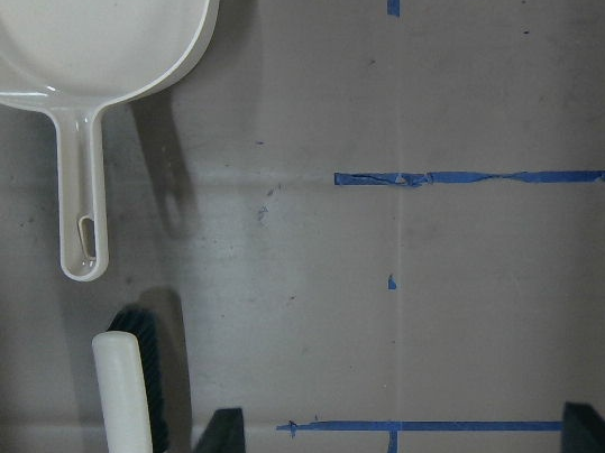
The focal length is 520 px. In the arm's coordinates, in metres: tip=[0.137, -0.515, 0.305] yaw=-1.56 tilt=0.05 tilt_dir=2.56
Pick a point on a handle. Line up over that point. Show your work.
Handle: pixel (81, 173)
Spot straight below the gripper: (385, 247)
Error right in the image: about -0.224 m
Error up in the image: about 0.073 m
Image right, in the arm's axes = (cos(yaw), sin(yaw)) = (cos(-1.56), sin(-1.56)) = (0.011, -1.000)
Image up, in the arm's axes = (-sin(yaw), cos(yaw)) = (1.000, 0.011)
Move = error right * image right + error up * image up = -0.224 * (0.011, -1.000) + 0.073 * (1.000, 0.011) = (0.071, 0.225) m
Target = tip + move = (0.137, -0.515) + (0.071, 0.225) = (0.208, -0.290) m
Length of the move = sqrt(0.071^2 + 0.225^2) = 0.236 m
Already lined up (within 0.02 m)? 0.236 >= 0.02, so no
